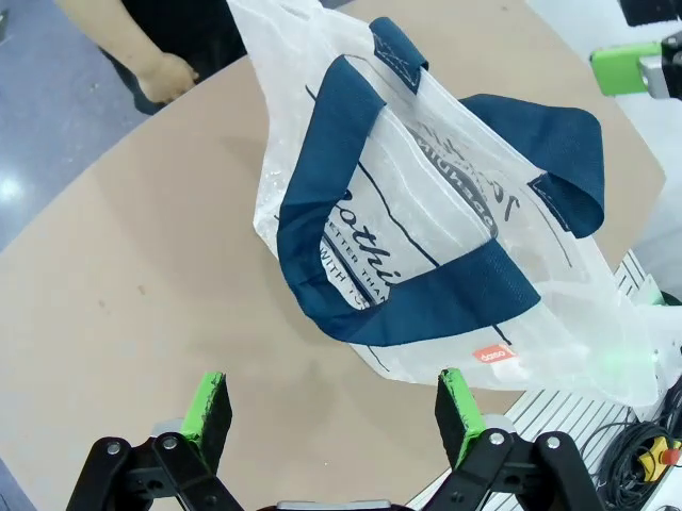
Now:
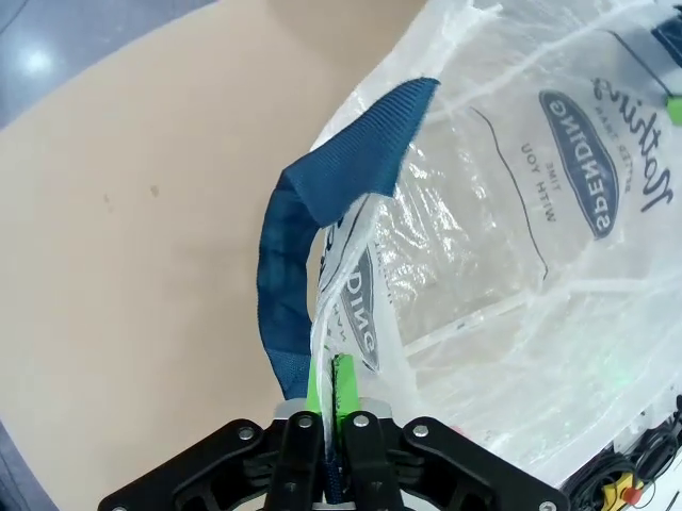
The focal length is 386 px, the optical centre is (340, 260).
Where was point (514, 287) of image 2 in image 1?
hidden
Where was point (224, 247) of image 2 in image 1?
[206, 320]
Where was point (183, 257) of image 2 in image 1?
[174, 336]
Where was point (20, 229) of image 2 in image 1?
[29, 339]
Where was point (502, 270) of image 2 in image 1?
hidden
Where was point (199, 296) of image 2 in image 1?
[195, 367]
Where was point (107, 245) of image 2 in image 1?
[107, 339]
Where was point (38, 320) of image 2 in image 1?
[61, 416]
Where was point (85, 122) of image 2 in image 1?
[67, 238]
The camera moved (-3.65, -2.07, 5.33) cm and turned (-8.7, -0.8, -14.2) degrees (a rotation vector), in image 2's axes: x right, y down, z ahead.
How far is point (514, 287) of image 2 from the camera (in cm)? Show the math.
Match in image 1: hidden, so can't triangulate
Depth by eye ≈ 37.1 cm
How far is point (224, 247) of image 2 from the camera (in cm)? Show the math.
Match in image 1: (206, 320)
Lens distortion: too large to triangulate
Depth by eye ≈ 37.3 cm
